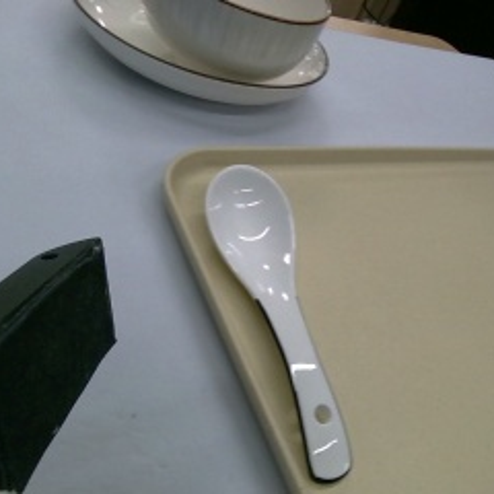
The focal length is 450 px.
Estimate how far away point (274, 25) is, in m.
0.237
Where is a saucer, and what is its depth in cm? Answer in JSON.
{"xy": [186, 75], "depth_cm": 25.0}
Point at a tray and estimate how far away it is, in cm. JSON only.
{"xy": [435, 227], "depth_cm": 27.8}
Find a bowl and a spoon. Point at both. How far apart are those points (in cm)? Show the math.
Bowl: pixel (250, 36), depth ≈ 23.9 cm
Spoon: pixel (250, 219), depth ≈ 20.2 cm
Gap across the image ≈ 10.1 cm
Depth gap = 23.9 - 20.2 = 3.7 cm
Straight-line distance = √(gap across the image² + depth gap²) = √(10.1² + 3.7²) = 10.8 cm
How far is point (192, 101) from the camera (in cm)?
28.5
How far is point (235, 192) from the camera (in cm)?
20.4
